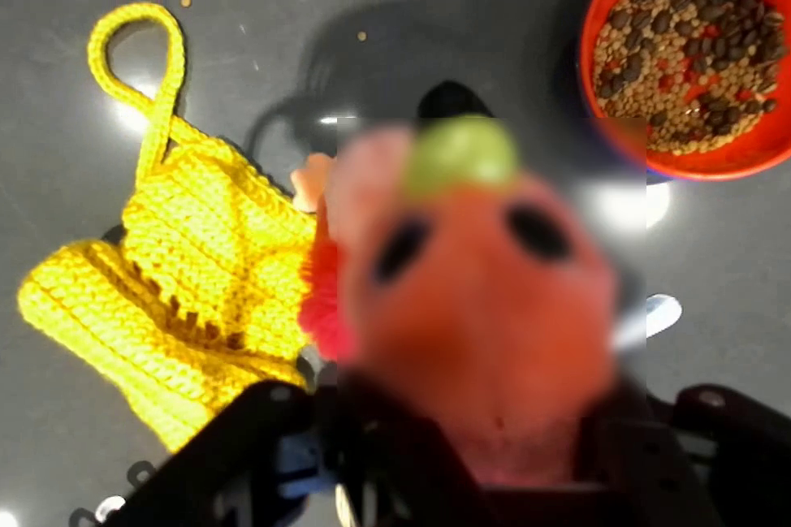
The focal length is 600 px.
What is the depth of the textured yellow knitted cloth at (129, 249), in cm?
34.4
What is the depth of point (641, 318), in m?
0.397
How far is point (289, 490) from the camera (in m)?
0.116
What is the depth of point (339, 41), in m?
0.380
